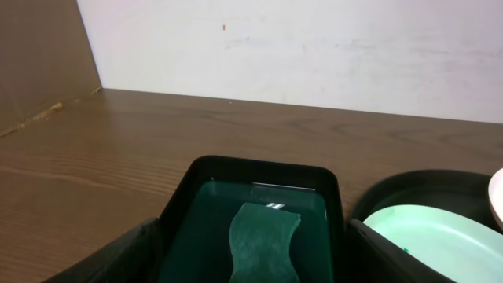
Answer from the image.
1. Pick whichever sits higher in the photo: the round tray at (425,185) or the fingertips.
The round tray at (425,185) is higher in the photo.
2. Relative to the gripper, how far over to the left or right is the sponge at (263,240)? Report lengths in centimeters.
It comes to 1.0 cm right.
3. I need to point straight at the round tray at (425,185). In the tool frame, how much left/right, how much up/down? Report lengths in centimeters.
It's 24.4 cm right and 14.1 cm down in the gripper's frame.
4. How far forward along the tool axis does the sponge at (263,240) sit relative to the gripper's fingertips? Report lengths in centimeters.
11.1 cm or so.
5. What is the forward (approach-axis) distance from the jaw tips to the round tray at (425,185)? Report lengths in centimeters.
About 22.6 cm along the axis.
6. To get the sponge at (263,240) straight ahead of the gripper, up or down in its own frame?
In the gripper frame, pointing straight at the sponge at (263,240) requires the gripper to move down.
